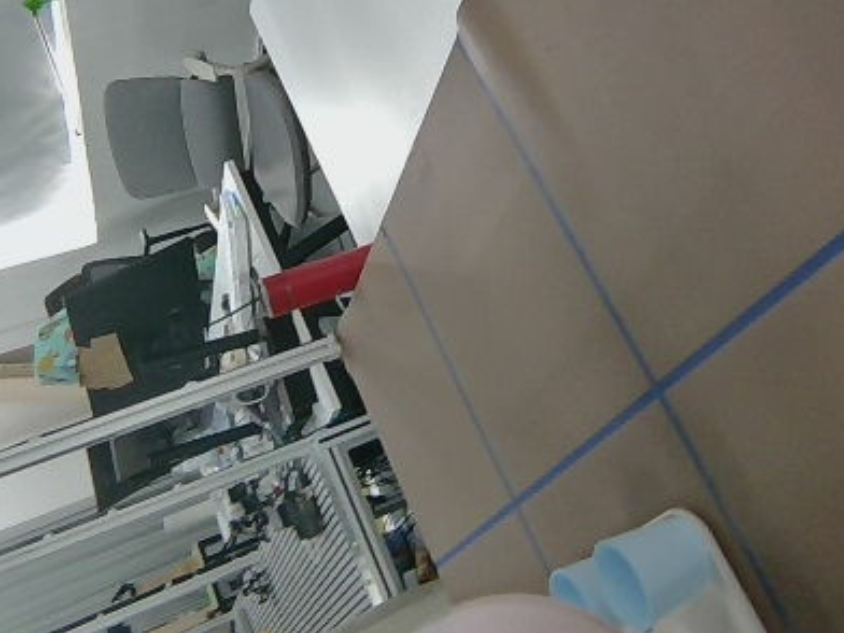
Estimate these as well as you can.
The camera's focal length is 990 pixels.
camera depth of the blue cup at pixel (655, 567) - 81.7 centimeters.
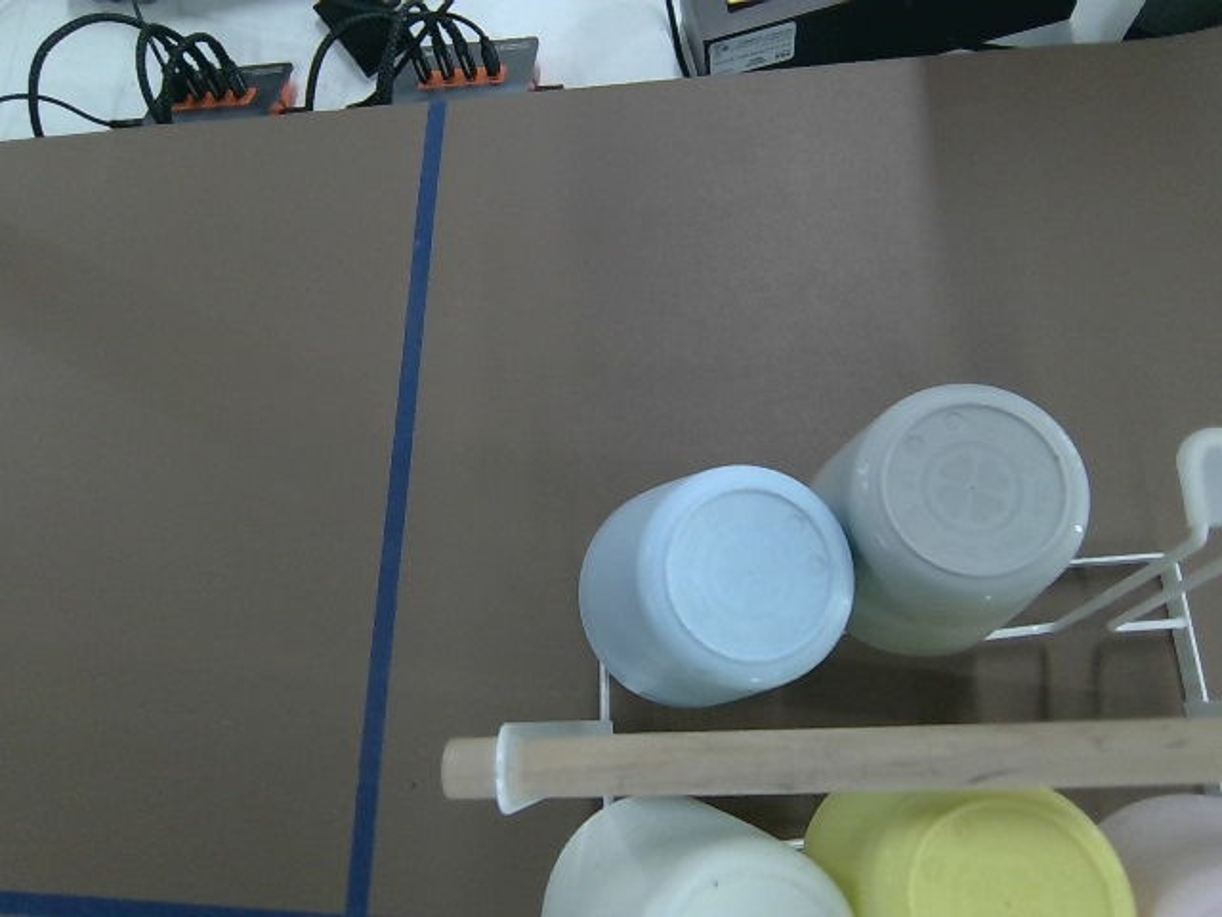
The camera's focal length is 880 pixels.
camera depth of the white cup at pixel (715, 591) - 22.2 centimeters.
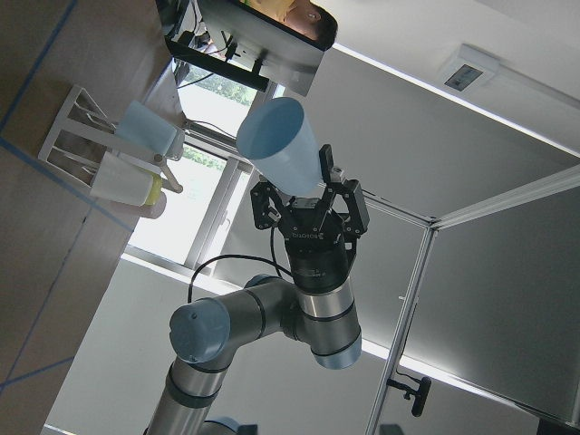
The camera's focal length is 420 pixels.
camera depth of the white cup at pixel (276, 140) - 45.2 centimeters.
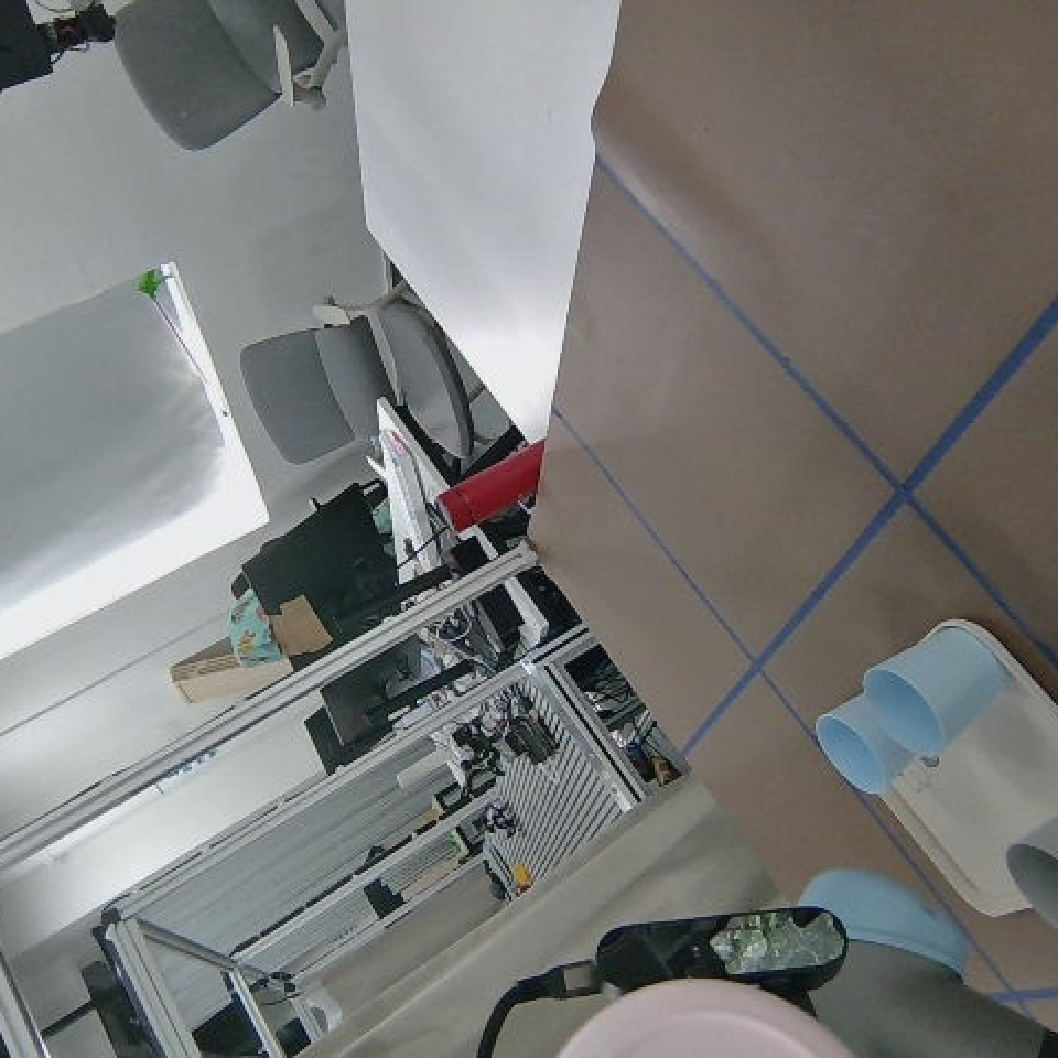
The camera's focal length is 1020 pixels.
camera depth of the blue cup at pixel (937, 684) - 73.0 centimeters.
